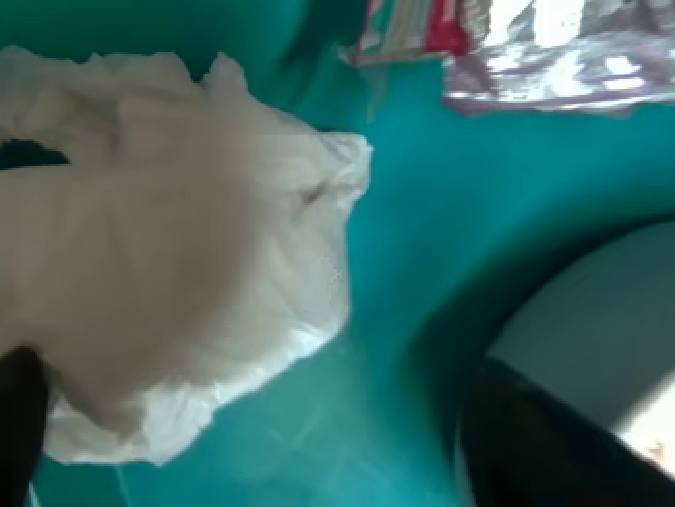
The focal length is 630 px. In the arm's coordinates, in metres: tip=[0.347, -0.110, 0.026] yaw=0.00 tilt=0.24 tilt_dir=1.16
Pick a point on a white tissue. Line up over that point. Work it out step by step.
White tissue: pixel (146, 258)
Where the gripper would land: (250, 383)
Error right in the image ≈ -0.014 m
Error up in the image ≈ 0.022 m
Image right, in the arm's axes = (cos(yaw), sin(yaw)) = (cos(0.00), sin(0.00)) = (1.000, 0.000)
Image up, in the arm's axes = (-sin(yaw), cos(yaw)) = (0.000, 1.000)
Move = error right × image right + error up × image up = -0.014 × (1.000, 0.000) + 0.022 × (0.000, 1.000) = (-0.014, 0.022) m
New position = tip + move = (0.347, -0.110) + (-0.014, 0.022) = (0.333, -0.088) m
Distance to move = √((-0.014)² + 0.022²) = 0.026 m
Lined up before moving (within 0.02 m)? 0.026 ≥ 0.02, so no
